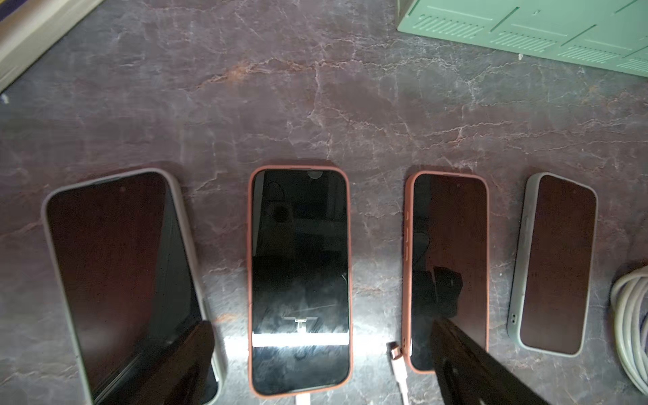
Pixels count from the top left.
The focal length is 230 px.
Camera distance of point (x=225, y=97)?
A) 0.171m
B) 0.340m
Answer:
A
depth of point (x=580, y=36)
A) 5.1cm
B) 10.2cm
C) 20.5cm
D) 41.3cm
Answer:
C
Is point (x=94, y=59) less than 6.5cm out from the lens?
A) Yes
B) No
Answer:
B
